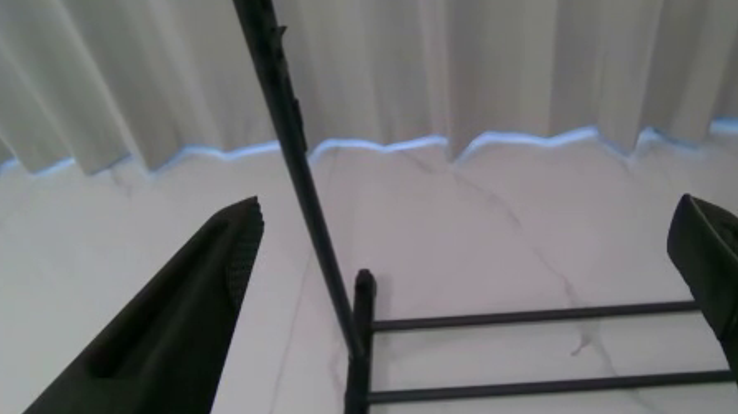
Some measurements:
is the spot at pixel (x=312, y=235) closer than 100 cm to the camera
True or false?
True.

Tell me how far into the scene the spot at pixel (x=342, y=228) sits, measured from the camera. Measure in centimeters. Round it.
120 cm.

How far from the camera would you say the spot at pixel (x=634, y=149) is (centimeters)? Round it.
123 cm.

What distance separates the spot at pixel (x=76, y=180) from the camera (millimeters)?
1484 mm.

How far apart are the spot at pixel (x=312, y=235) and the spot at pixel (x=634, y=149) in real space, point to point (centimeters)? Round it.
94 cm.

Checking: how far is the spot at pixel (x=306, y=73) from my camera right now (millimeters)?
1296 mm.

